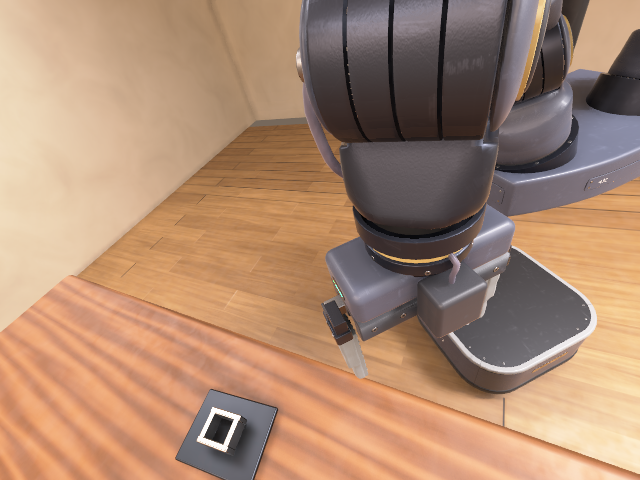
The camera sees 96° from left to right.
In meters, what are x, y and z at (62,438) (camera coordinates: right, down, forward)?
(-0.437, 0.337, 0.492)

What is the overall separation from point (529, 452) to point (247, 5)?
3.707 m

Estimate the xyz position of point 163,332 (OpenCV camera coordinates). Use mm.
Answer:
(-326, 193, 604)

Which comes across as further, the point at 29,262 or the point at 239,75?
the point at 239,75

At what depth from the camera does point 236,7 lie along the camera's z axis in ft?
9.528

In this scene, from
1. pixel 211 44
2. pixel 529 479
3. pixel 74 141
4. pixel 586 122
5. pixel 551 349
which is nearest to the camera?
pixel 529 479

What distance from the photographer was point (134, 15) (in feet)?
7.746

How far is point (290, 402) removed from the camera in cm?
44.7

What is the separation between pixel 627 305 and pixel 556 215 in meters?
0.568

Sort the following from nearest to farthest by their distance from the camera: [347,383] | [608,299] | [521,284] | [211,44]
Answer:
[347,383] < [521,284] < [608,299] < [211,44]

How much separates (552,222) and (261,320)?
164.0 cm

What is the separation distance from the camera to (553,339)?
923mm

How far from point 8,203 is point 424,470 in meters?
2.646

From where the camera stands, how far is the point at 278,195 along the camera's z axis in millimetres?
2378

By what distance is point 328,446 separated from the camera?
0.395m

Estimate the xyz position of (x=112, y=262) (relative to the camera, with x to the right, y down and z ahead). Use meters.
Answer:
(-1.612, 0.175, 2.252)

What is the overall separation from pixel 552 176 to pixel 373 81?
0.545 meters

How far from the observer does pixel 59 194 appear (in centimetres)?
207.8

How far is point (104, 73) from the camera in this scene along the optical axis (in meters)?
2.227

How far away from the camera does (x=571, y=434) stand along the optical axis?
94.2cm

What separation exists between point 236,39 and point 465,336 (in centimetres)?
357.9

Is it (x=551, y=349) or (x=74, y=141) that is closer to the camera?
(x=551, y=349)

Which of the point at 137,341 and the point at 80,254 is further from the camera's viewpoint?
the point at 80,254
